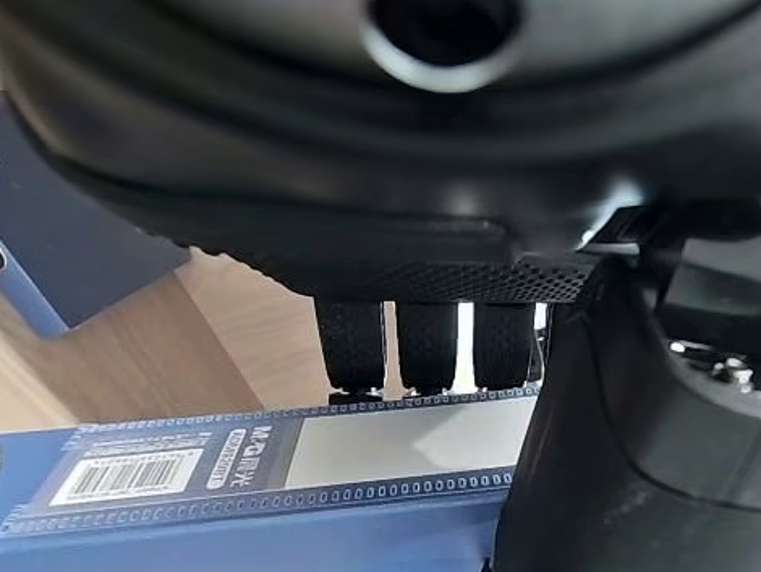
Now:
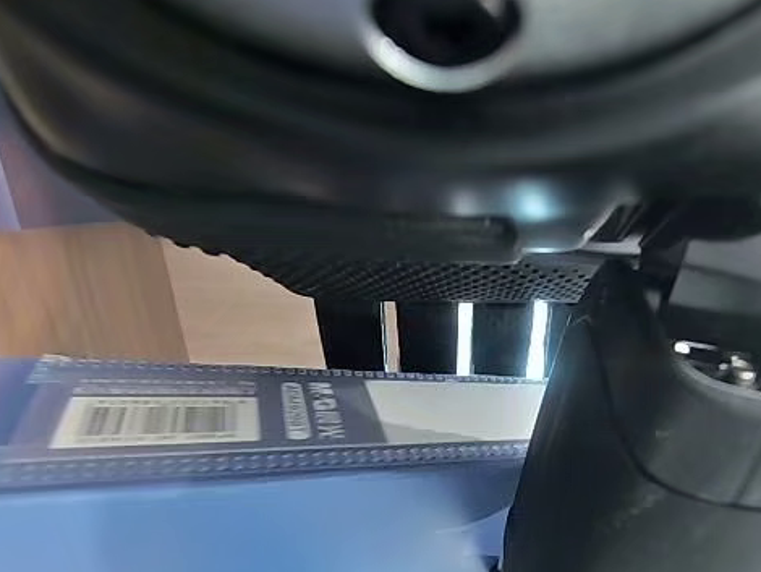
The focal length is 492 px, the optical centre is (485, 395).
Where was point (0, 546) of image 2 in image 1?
out of view
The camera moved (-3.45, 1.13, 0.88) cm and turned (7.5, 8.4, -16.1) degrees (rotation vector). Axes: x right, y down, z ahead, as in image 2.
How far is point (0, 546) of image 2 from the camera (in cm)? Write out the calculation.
In image 1: out of view, so can't triangulate
Depth: about 9.2 cm
